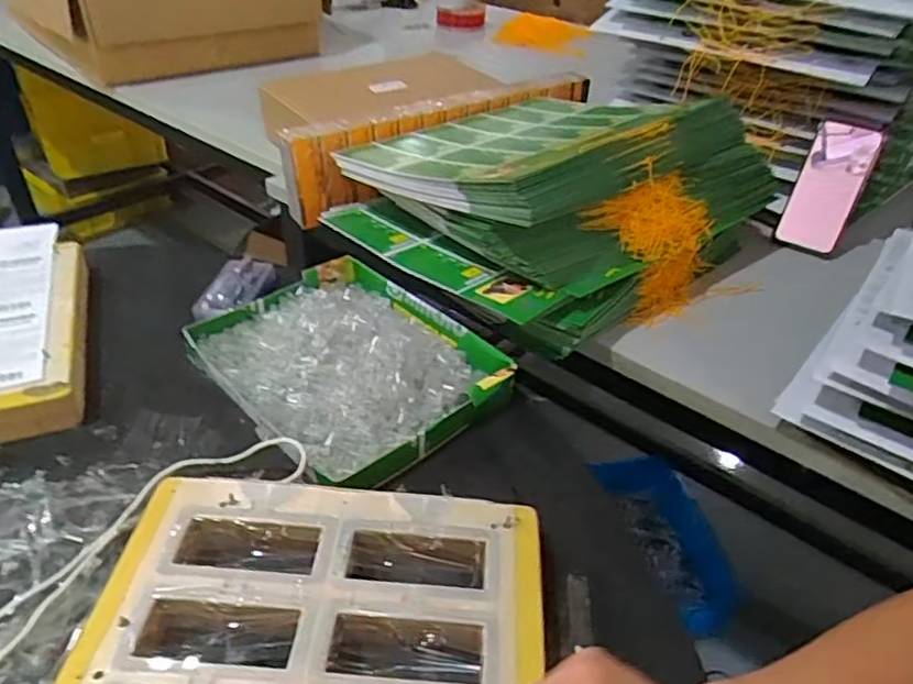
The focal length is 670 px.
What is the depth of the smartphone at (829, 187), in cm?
86.0
